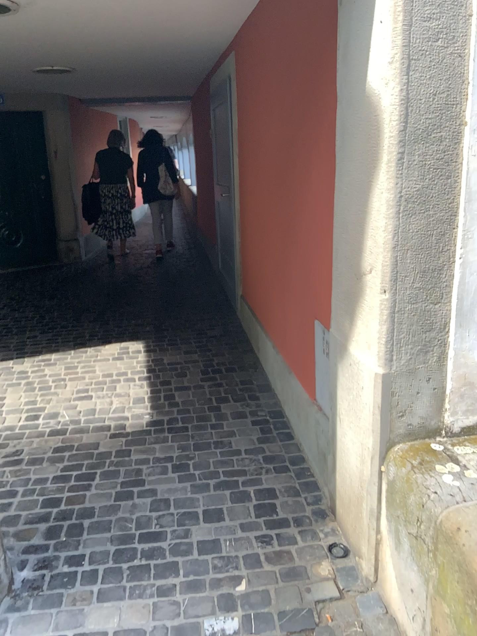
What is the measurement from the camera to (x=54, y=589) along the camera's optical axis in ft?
6.03

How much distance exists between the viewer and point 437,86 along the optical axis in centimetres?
138

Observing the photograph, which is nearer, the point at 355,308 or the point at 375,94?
the point at 375,94

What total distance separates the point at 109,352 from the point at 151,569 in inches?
86.1

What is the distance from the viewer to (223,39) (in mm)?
3822

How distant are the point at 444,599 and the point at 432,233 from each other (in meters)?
0.95

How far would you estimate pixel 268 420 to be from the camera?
9.63 ft

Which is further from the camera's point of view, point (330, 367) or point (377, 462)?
point (330, 367)

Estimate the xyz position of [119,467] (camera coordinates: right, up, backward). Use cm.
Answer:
(-56, -74, -252)

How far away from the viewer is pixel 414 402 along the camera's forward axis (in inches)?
63.9

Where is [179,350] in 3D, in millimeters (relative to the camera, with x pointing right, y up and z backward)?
(-433, -291, -3941)

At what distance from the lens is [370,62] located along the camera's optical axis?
147 cm

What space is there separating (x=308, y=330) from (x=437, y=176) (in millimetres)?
1054

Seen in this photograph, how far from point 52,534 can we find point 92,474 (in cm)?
39

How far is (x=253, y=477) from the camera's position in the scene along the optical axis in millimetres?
2424

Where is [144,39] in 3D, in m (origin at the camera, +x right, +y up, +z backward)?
(-0.65, 1.88, -3.70)

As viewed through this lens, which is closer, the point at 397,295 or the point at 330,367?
the point at 397,295

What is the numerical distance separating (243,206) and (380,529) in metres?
2.72

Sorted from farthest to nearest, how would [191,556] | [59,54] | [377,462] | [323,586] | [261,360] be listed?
[59,54]
[261,360]
[191,556]
[323,586]
[377,462]

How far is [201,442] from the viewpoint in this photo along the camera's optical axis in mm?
2717

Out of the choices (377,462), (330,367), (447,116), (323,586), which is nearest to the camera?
(447,116)

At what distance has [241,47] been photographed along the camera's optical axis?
11.7 feet

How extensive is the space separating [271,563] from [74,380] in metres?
2.00
